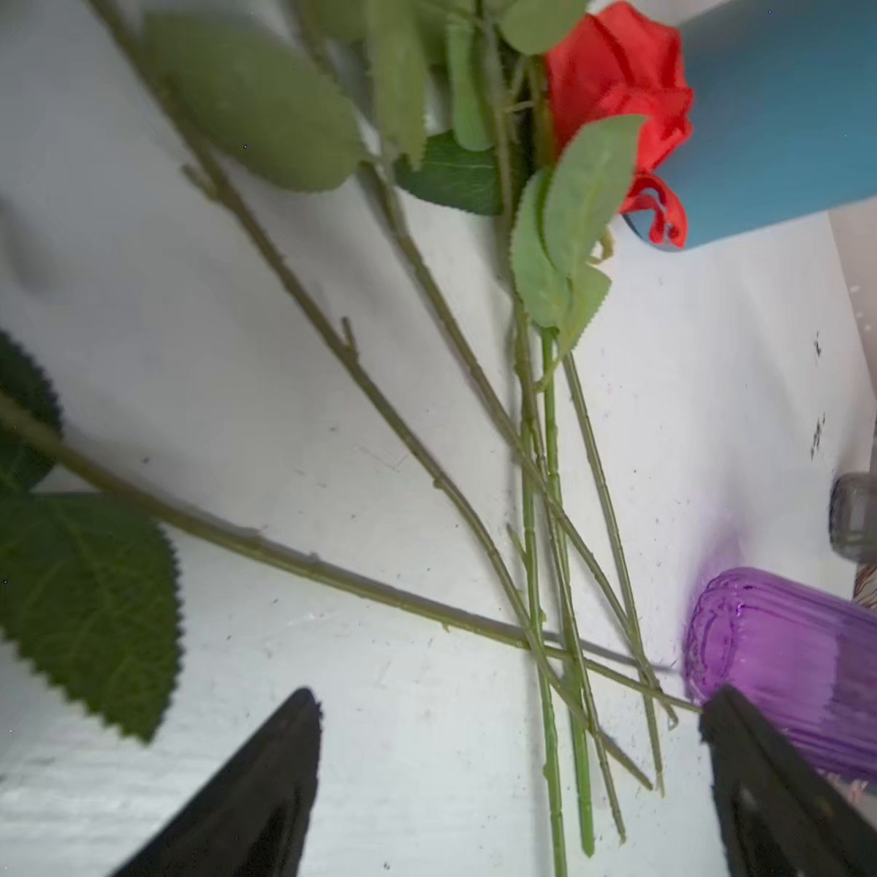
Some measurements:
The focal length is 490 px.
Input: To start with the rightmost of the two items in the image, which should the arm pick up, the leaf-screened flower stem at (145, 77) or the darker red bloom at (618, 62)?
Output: the darker red bloom
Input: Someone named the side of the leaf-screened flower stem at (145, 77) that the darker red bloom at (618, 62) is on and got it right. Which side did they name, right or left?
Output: right
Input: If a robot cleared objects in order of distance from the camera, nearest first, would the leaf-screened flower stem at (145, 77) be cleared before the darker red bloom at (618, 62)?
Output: yes
